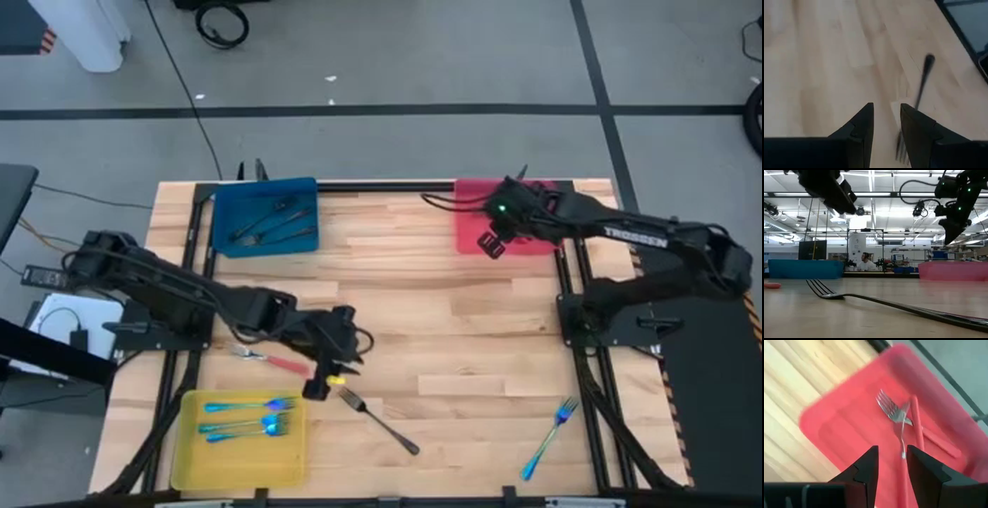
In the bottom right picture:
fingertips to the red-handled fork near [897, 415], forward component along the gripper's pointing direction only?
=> Around 6.0 in forward.
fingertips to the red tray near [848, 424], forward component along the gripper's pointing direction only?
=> Around 5.0 in forward.
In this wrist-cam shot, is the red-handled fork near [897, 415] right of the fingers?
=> yes
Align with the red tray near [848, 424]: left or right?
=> Left, judging by the image.
